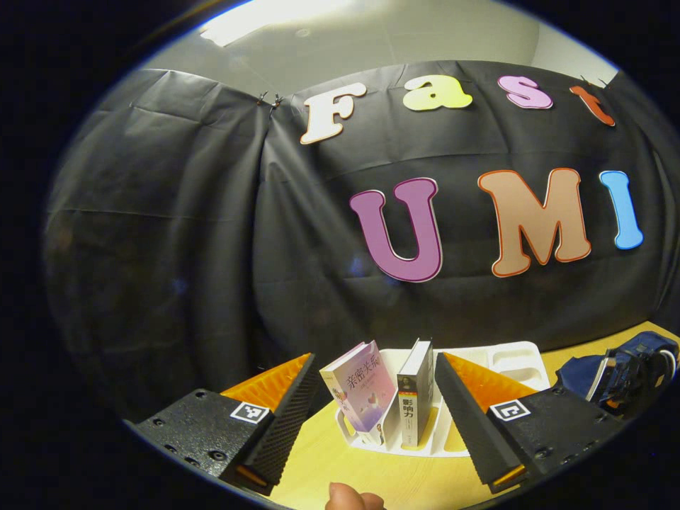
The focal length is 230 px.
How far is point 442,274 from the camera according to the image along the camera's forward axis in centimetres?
57.6

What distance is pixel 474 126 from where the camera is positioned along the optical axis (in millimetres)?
486

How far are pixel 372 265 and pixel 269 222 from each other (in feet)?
1.228

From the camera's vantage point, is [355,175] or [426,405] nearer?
[426,405]

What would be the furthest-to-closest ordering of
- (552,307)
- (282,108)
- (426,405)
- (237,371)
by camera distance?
(282,108), (237,371), (552,307), (426,405)

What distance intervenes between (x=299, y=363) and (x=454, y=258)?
0.536 meters

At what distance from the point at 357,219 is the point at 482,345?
59.9 centimetres

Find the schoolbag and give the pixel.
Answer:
(578, 375)

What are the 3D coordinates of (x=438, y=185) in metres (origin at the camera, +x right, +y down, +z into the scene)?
(0.258, -0.214, 0.542)

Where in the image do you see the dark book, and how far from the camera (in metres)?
[415, 393], 0.241 metres

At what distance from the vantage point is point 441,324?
0.608 meters

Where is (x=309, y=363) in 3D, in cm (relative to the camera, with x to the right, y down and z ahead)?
(-2.2, 7.9, 13.0)

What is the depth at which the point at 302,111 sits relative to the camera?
791mm

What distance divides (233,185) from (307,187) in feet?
0.850

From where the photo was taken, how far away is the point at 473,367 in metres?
0.101

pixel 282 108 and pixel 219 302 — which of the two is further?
pixel 282 108

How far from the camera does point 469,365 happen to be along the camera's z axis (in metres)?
0.104

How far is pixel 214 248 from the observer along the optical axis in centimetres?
61.9

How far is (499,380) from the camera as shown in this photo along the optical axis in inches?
3.18
